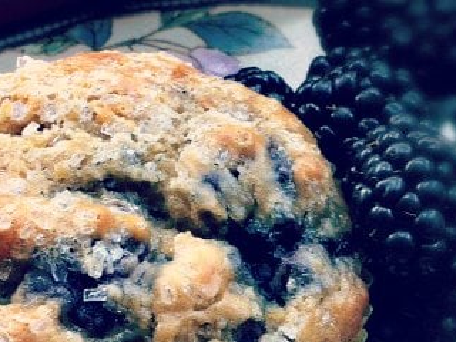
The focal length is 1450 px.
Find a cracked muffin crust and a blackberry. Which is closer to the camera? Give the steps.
Cracked muffin crust: pixel (106, 267), depth ≈ 20.4 cm
Blackberry: pixel (352, 97), depth ≈ 22.8 cm
Depths: 20.4 < 22.8
Closer: cracked muffin crust
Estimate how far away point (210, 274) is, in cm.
20.6
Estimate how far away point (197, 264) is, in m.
0.206
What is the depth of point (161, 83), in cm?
22.6
